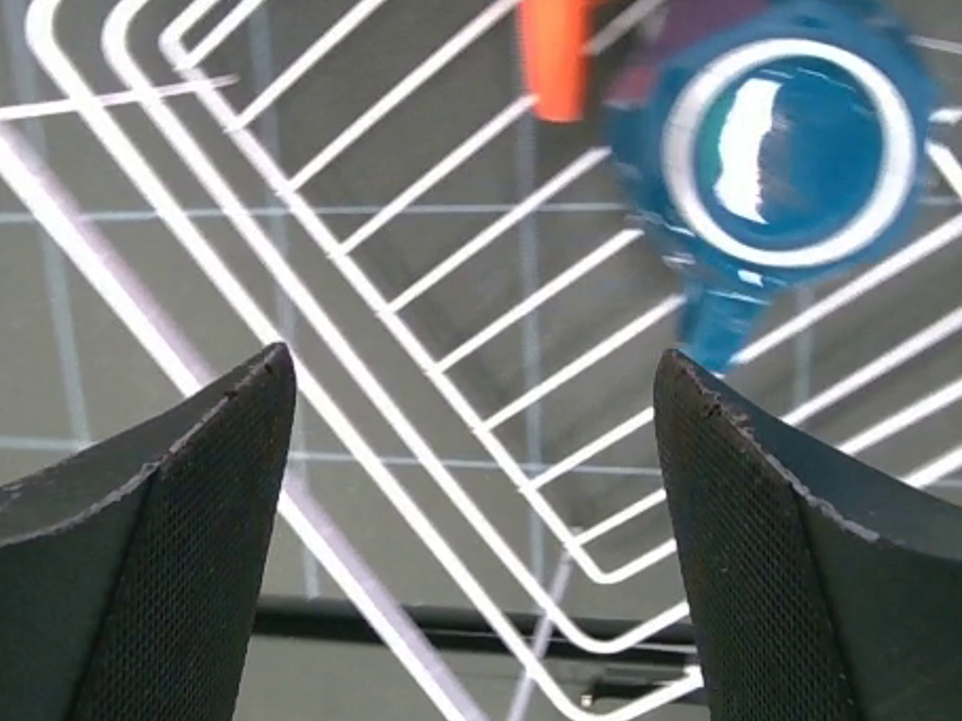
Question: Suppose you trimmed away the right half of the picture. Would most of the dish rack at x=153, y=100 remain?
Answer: yes

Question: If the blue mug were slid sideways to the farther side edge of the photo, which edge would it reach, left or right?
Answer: left

